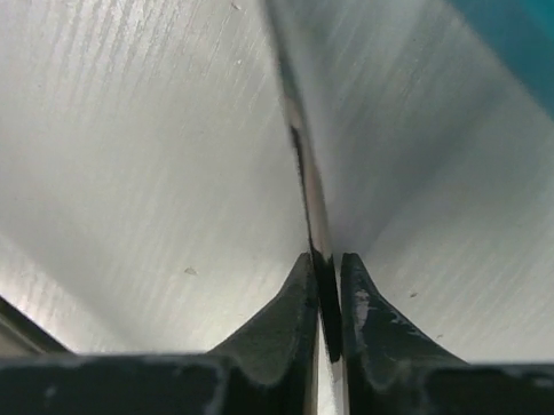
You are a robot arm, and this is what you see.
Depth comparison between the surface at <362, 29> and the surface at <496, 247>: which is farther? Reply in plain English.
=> Looking at the surface at <362, 29> and the surface at <496, 247>, the one further back is the surface at <496, 247>.
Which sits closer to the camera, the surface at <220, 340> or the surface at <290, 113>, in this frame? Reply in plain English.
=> Of the surface at <290, 113> and the surface at <220, 340>, the one nearer the lens is the surface at <290, 113>.
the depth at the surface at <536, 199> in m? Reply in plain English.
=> The range from the camera to the surface at <536, 199> is 0.138 m.
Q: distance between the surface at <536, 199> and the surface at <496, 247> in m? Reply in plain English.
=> Taking depth into account, the surface at <536, 199> and the surface at <496, 247> are 0.019 m apart.
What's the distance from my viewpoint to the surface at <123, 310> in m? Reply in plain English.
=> From the lens, the surface at <123, 310> is about 0.159 m away.
